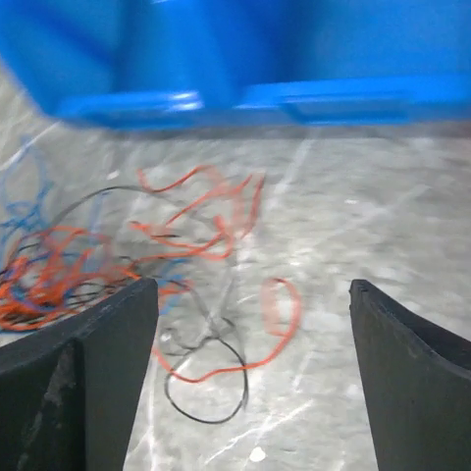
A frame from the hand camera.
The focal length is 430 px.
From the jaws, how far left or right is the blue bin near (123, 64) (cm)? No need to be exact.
12 left
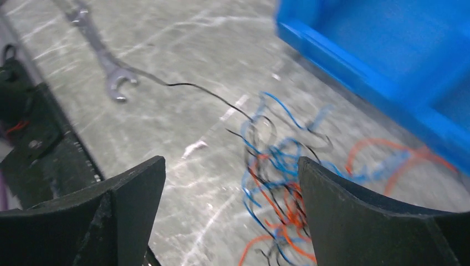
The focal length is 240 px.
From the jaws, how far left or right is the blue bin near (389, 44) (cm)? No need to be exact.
18 right
